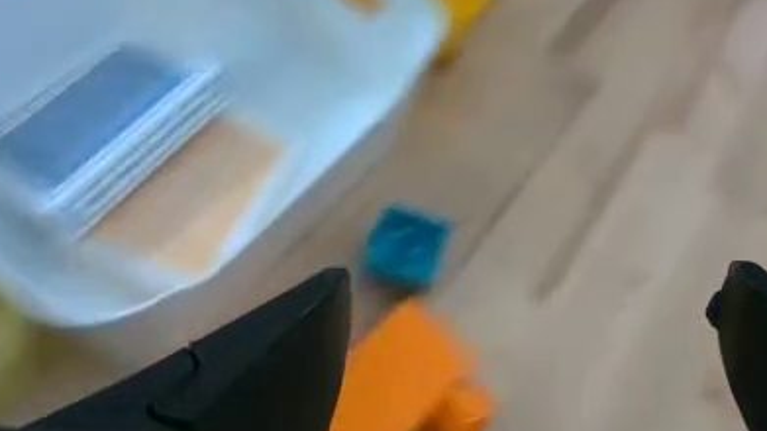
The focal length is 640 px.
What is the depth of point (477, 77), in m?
0.382
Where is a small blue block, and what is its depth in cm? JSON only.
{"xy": [407, 239], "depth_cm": 29.1}
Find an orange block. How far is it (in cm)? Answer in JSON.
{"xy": [412, 392], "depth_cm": 24.6}
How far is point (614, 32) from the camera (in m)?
0.436
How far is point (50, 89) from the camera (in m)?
0.277
